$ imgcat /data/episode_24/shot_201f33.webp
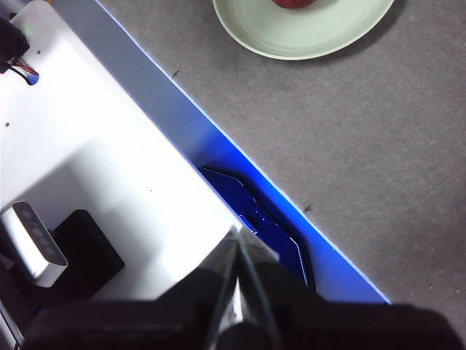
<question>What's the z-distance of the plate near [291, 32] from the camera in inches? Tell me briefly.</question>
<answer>Depth: 14 inches.</answer>
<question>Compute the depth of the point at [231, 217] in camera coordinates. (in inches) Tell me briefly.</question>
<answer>13 inches.</answer>
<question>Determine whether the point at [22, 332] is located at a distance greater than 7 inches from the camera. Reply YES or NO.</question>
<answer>YES</answer>
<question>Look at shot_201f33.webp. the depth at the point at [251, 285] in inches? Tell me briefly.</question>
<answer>About 4 inches.</answer>
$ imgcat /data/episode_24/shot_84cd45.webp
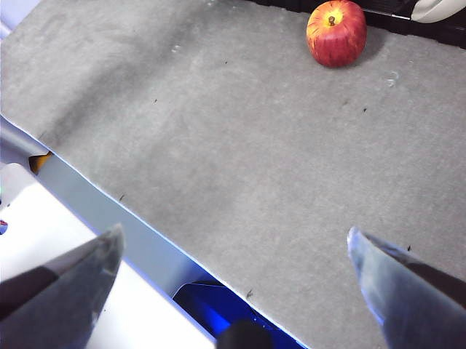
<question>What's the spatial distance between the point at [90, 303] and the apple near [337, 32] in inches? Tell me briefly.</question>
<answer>~14 inches</answer>
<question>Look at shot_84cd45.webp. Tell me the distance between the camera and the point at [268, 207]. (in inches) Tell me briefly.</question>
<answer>Looks like 15 inches.</answer>
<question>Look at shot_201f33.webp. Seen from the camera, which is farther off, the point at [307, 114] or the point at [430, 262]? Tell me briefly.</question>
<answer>The point at [307, 114] is more distant.</answer>
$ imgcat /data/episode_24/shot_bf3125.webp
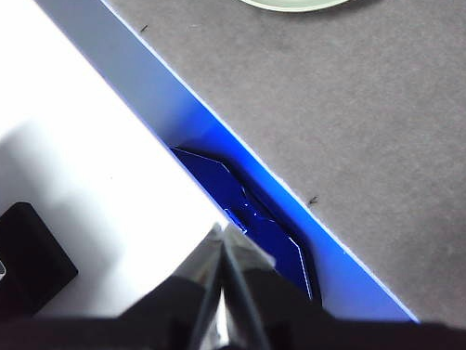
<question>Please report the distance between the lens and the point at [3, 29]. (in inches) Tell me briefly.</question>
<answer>About 16 inches from the camera.</answer>
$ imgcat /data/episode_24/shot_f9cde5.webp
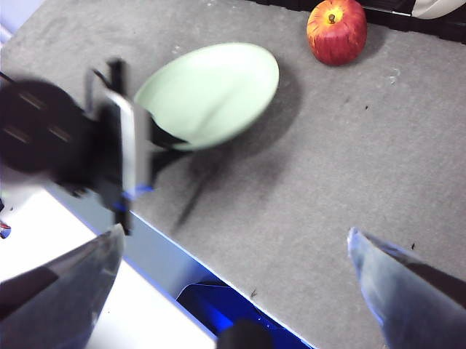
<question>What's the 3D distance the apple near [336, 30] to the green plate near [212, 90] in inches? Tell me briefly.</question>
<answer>roughly 7 inches</answer>
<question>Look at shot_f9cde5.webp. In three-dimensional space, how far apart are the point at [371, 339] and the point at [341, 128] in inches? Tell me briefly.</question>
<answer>About 9 inches, straight-line.</answer>
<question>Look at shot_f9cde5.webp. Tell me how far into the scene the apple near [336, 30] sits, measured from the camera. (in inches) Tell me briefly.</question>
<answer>Maybe 14 inches.</answer>
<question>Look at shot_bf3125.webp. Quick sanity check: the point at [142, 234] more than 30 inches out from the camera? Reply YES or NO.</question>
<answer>NO</answer>
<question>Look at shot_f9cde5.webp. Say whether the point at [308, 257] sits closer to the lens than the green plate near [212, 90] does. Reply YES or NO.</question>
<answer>YES</answer>
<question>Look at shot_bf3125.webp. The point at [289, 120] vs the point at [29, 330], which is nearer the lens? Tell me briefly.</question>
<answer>The point at [29, 330] is the nearer one.</answer>
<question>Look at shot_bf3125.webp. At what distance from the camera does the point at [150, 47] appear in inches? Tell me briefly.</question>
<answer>About 15 inches.</answer>
